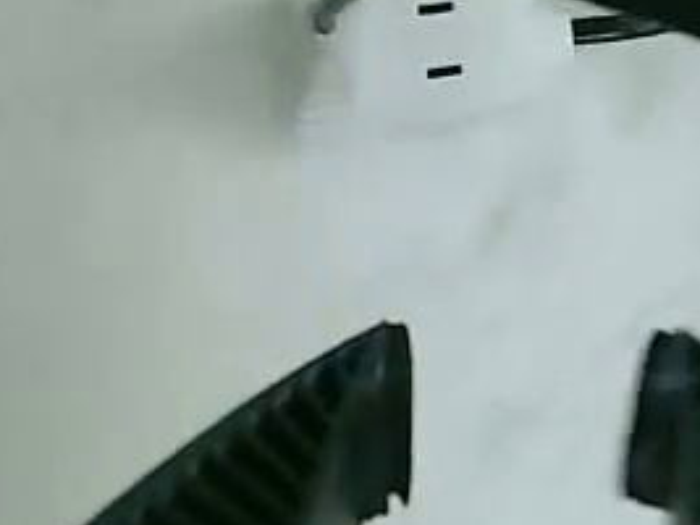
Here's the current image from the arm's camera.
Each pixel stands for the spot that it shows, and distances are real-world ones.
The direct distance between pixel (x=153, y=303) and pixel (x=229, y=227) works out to 2.1 cm.
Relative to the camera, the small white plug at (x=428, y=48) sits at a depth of 23.2 cm.
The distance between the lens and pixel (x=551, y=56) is 23.0 cm.
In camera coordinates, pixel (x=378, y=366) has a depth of 12.9 cm.
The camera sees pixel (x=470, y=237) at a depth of 23.2 cm.
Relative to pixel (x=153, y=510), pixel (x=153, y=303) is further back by 13.3 cm.
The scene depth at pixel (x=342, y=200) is 23.4 cm.
